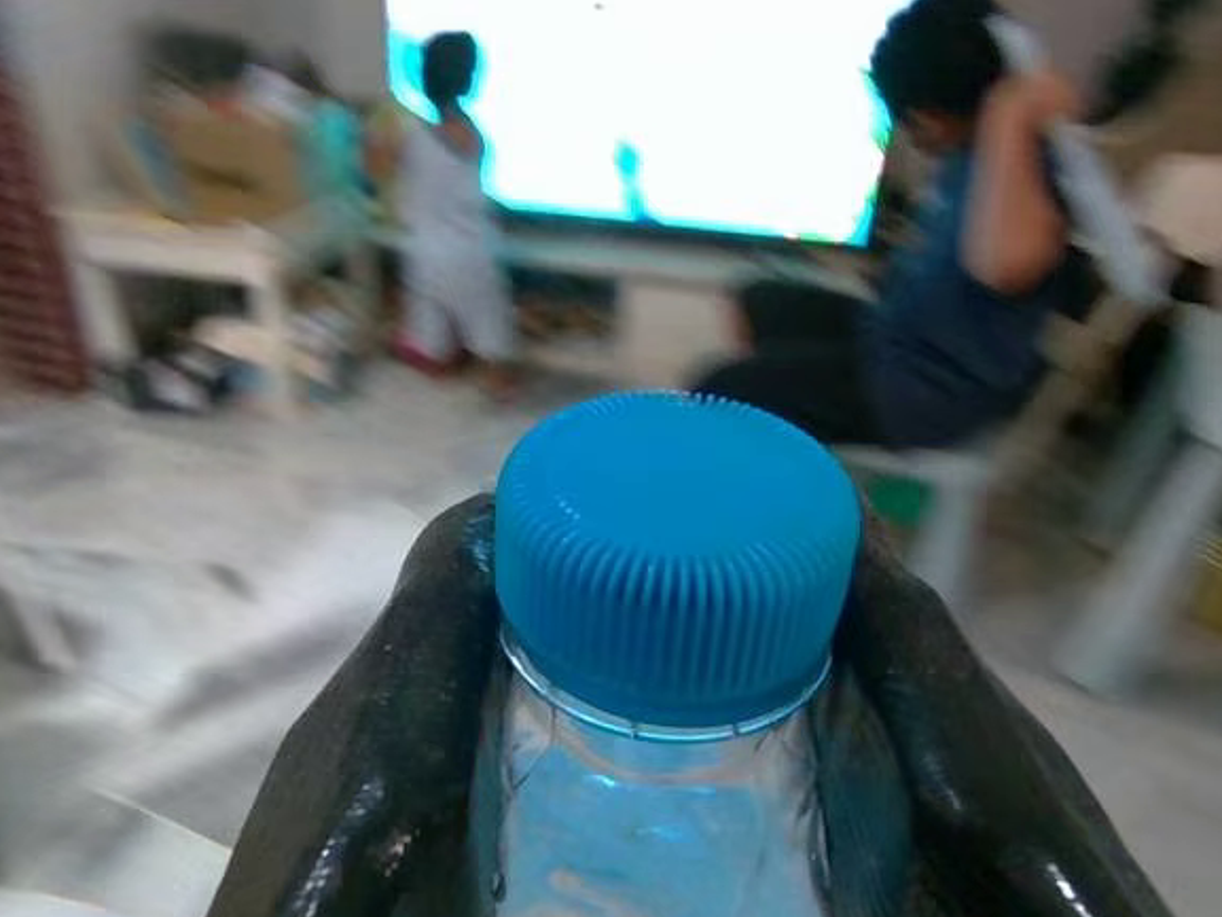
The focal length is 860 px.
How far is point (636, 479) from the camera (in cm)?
7.1
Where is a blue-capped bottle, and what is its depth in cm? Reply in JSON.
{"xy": [676, 530], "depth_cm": 6.6}
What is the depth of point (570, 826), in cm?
7.7
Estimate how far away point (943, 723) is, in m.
0.06
